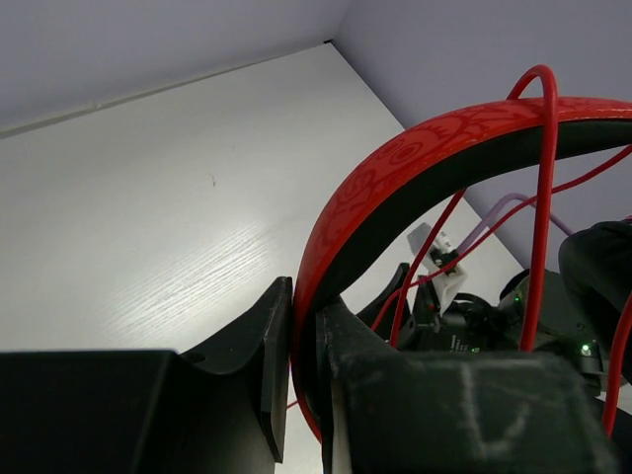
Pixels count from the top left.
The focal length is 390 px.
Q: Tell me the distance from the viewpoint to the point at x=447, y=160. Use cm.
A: 9.3 cm from the camera.
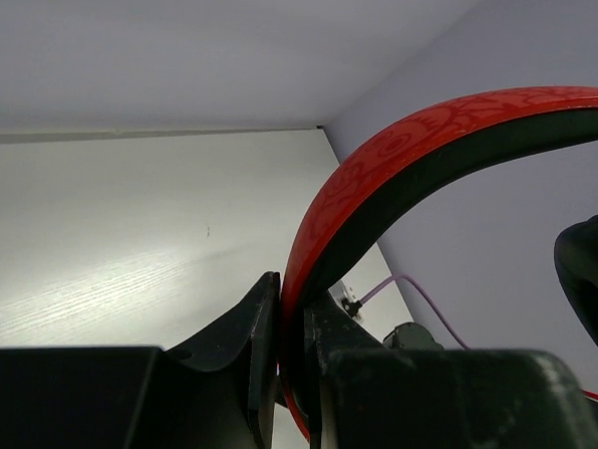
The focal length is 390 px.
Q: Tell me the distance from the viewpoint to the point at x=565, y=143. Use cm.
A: 9.8 cm from the camera.
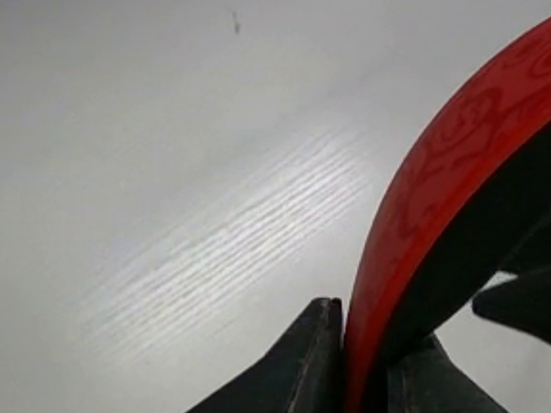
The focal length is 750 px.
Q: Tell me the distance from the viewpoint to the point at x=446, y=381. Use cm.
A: 9.6 cm from the camera.
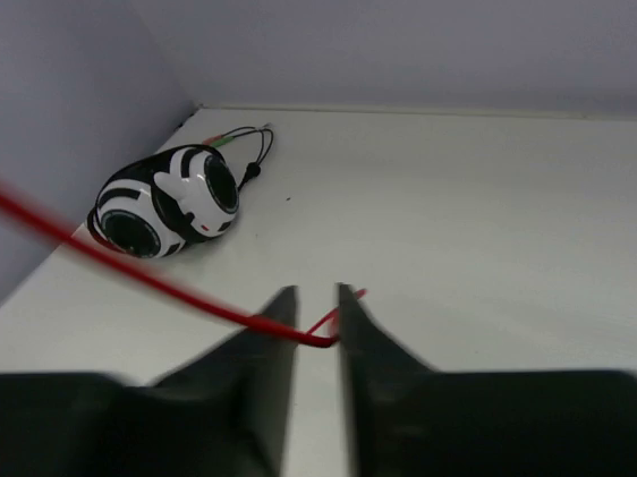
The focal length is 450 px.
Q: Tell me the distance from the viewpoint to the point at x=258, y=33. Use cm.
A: 59.0 cm from the camera.
